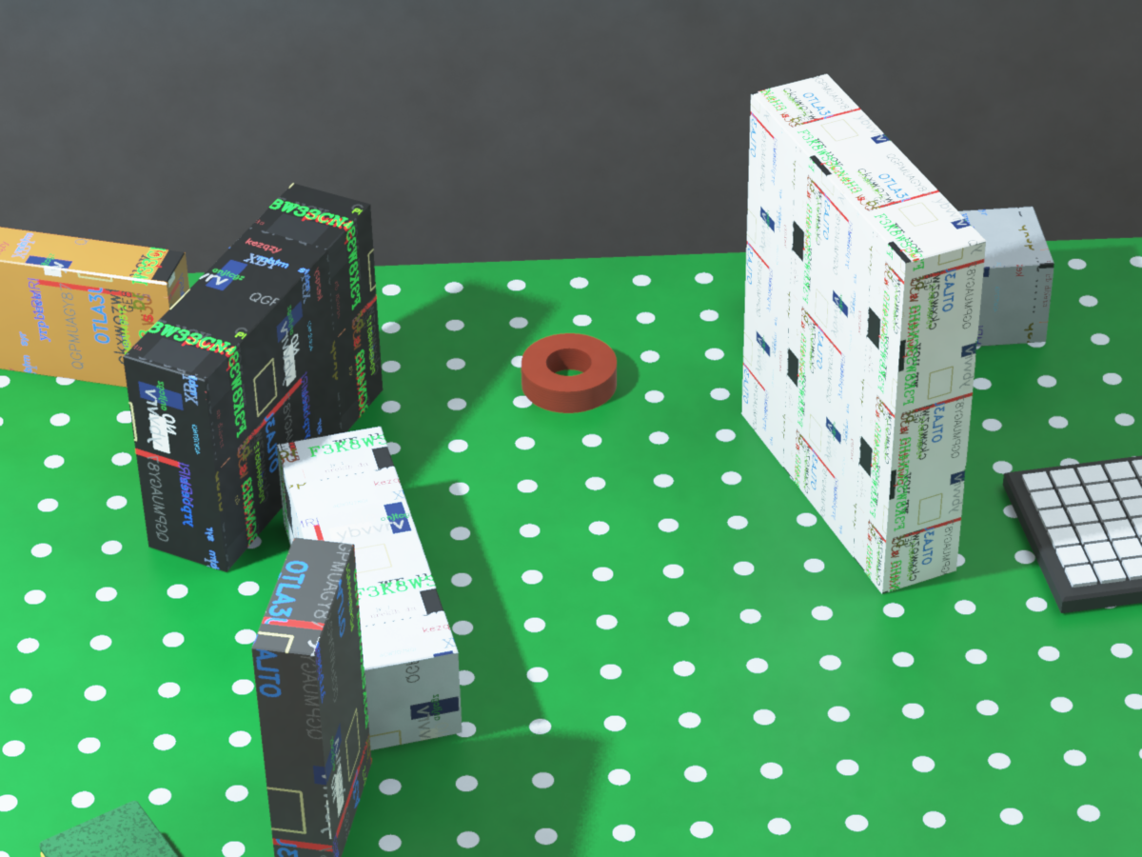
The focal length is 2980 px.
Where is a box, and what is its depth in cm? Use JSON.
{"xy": [859, 329], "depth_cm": 183.7}
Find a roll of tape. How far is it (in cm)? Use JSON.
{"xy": [568, 388], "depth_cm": 205.6}
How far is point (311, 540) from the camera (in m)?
1.694
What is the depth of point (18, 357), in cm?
210.1
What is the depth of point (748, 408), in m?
2.046
